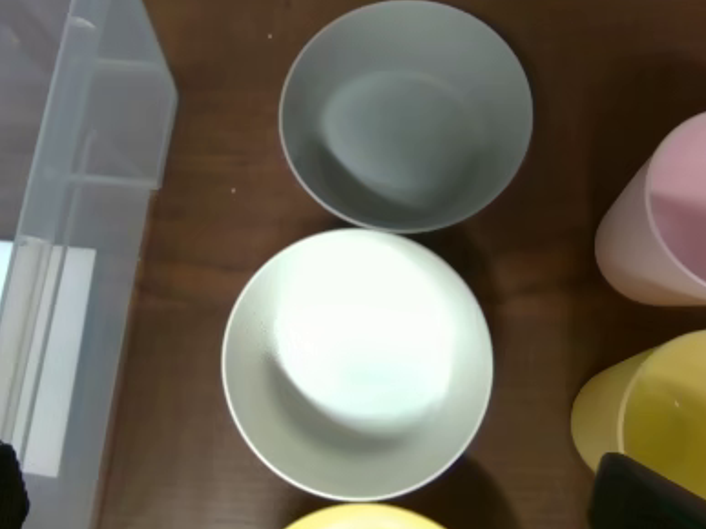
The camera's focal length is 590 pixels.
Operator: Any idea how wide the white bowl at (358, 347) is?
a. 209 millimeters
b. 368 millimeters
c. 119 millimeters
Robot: c.
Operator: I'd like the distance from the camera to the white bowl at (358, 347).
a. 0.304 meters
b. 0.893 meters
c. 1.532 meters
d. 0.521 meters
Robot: a.
